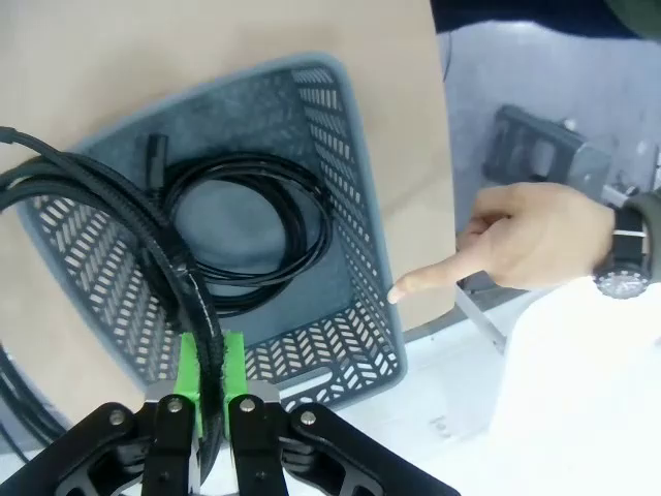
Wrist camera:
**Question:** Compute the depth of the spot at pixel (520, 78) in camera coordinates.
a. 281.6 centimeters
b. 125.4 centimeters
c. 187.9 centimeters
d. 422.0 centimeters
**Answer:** b.

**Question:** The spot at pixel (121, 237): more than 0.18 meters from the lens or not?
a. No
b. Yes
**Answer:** b.

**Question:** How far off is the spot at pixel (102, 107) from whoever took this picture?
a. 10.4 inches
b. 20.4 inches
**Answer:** a.

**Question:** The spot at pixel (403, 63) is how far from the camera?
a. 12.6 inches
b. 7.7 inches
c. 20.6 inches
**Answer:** a.

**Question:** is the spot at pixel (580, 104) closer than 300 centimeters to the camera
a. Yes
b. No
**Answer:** a.

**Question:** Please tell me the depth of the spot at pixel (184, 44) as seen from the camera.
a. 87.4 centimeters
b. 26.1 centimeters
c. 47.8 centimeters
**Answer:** b.

